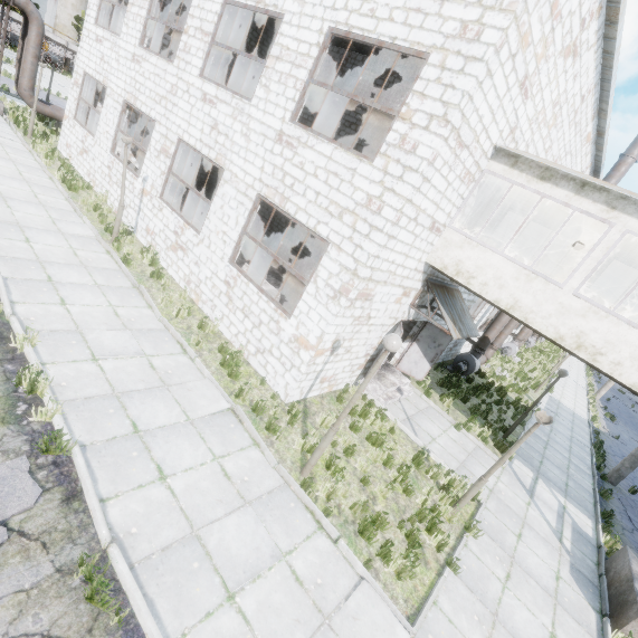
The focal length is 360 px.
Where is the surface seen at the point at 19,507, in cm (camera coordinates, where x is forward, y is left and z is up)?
(432, 366, -232)

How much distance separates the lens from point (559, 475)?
1344 centimetres

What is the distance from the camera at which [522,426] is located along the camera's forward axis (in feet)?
52.7

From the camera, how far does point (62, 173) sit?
1450 cm

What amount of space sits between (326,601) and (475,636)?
2839mm

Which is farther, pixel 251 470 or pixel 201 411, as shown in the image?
pixel 201 411

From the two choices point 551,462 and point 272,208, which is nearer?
point 551,462

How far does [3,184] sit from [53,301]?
22.8ft

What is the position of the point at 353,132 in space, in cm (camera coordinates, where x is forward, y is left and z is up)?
(1873, -180, 961)

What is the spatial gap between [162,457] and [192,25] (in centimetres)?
1276

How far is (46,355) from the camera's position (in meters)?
6.59

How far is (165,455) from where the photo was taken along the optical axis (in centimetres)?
600

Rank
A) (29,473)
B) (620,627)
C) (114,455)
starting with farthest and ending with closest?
(620,627) > (114,455) > (29,473)

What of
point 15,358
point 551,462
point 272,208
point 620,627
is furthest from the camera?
point 272,208

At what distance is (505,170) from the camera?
27.6ft

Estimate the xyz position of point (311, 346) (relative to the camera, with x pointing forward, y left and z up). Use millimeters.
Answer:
(8462, 182, -679)

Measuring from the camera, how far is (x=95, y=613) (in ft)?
12.7

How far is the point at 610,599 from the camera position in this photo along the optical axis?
8235 millimetres

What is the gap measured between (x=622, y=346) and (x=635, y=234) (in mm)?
2227

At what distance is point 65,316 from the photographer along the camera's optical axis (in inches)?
305

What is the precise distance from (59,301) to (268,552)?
7013 millimetres

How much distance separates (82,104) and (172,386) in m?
16.8

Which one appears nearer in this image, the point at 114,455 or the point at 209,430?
the point at 114,455
